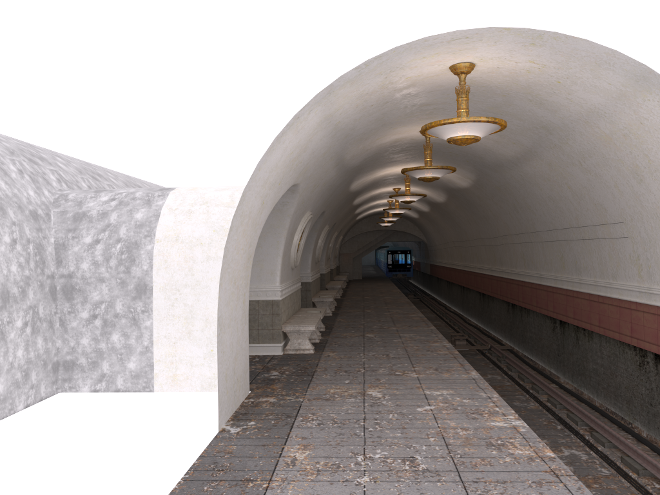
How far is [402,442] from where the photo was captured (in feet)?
17.7

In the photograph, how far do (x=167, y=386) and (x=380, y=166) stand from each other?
27.2 feet

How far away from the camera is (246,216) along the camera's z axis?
21.0 ft

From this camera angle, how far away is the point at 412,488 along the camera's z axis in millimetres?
4334

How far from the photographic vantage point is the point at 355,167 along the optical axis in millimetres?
12274

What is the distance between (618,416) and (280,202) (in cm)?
658

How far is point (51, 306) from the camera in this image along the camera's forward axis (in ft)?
24.4

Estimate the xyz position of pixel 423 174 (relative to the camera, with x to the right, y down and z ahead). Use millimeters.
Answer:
(1684, -1314, 10264)

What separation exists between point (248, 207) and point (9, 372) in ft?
11.0

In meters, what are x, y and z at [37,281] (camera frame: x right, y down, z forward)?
(-3.68, 0.43, 7.20)

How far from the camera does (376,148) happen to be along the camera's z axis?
11.3 meters

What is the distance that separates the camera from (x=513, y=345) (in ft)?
53.1

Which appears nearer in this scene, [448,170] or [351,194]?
[448,170]

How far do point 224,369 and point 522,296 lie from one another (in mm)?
10638

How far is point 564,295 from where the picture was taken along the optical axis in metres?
11.7

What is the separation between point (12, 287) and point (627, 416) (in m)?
9.15

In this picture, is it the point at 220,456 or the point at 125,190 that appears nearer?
the point at 220,456

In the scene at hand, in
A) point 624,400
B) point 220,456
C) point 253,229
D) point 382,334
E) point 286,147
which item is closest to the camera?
point 220,456

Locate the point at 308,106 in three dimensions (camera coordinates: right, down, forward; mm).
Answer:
(-223, -1457, 5913)

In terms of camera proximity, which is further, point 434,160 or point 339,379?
point 434,160

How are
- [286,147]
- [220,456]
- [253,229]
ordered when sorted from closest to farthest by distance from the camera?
[220,456]
[286,147]
[253,229]

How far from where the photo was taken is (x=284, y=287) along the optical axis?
10.6 metres

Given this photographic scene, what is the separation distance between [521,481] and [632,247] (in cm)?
543
